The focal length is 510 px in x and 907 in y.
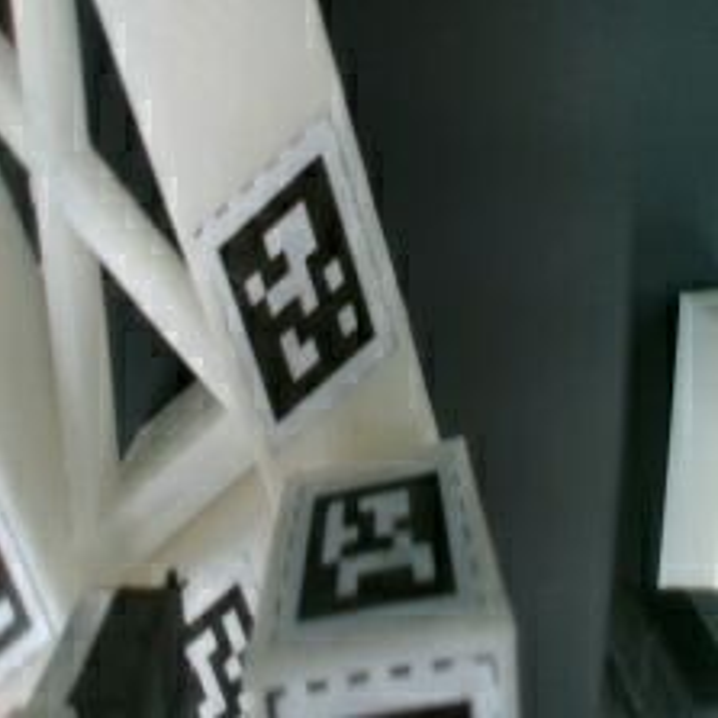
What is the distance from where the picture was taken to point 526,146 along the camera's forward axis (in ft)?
0.600

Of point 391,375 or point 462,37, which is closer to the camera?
point 391,375

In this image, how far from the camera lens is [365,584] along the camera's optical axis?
0.065 meters

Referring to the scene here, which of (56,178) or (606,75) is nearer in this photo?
(56,178)

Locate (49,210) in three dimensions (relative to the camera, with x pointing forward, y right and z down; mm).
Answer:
(116, -70, -19)

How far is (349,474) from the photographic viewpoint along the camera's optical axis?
0.078 metres

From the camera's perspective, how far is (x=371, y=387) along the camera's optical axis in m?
0.090

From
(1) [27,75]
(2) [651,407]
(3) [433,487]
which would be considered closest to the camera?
(3) [433,487]

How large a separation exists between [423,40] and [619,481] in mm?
127

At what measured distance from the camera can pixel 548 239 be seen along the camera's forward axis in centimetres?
18.9

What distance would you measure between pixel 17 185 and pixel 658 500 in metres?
0.247

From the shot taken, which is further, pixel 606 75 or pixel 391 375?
pixel 606 75

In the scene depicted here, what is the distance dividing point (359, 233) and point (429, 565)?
35 mm

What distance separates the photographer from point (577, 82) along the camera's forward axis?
180 mm

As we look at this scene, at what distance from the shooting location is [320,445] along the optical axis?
0.091 metres

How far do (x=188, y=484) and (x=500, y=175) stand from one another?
0.123m

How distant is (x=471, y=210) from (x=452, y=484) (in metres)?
0.122

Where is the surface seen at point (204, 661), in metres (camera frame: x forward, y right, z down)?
(0.127, -0.038, 0.042)

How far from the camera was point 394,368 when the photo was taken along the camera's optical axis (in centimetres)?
9.0

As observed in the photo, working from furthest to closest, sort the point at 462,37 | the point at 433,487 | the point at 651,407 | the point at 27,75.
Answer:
the point at 651,407 > the point at 462,37 > the point at 27,75 > the point at 433,487

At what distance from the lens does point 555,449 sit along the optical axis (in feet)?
0.669

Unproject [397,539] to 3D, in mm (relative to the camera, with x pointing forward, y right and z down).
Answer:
(70, 5, 14)

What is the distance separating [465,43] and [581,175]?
5.1 cm
